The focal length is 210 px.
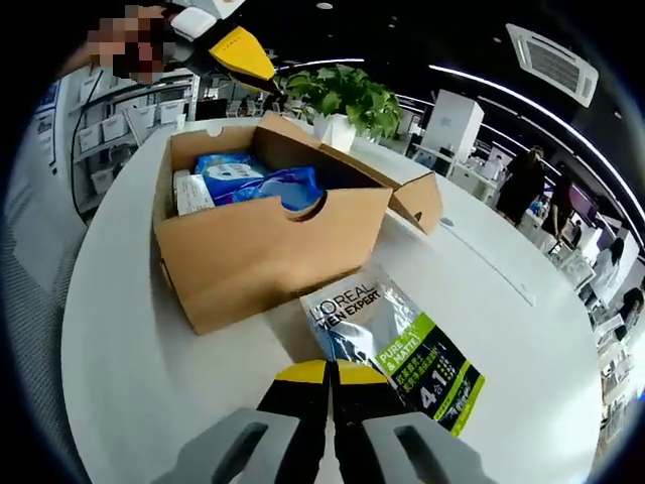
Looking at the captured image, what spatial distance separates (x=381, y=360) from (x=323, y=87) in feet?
2.26

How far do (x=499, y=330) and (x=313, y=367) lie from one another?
0.771ft

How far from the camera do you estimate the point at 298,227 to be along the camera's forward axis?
11.8 cm

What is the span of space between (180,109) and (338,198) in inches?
92.36

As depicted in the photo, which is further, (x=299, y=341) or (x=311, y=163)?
(x=311, y=163)

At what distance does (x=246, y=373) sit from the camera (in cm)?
11.3

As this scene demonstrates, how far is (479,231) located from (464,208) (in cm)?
14.8

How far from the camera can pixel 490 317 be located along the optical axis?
0.663ft

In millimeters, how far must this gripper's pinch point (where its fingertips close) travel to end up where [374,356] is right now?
20

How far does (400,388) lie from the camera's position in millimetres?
120

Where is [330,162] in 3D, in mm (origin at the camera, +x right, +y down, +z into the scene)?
(-1, -95, 195)

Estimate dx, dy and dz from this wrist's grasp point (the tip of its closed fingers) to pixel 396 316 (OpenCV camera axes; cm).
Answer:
(3.9, -1.2, 2.6)

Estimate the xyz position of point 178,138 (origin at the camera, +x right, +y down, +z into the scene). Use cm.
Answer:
(-23.3, -18.6, 22.5)

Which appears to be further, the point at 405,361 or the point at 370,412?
the point at 405,361

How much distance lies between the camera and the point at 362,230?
161mm

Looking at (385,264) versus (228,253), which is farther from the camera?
(385,264)

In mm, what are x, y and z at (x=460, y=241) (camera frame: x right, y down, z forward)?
(237, -33, 340)

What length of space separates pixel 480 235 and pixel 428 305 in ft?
1.10

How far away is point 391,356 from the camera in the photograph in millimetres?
135

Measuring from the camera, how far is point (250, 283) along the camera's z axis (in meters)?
0.12

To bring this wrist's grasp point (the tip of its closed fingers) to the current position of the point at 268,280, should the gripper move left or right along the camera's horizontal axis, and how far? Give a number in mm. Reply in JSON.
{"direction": "left", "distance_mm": 51}

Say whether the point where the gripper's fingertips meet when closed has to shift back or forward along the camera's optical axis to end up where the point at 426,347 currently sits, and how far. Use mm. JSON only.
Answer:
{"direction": "forward", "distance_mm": 21}

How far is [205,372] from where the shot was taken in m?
0.10

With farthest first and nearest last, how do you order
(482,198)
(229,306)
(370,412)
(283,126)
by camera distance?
(482,198) → (283,126) → (229,306) → (370,412)

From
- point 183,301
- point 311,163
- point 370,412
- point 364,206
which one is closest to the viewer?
point 370,412

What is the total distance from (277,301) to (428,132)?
5965 millimetres

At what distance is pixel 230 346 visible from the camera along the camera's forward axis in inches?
4.89
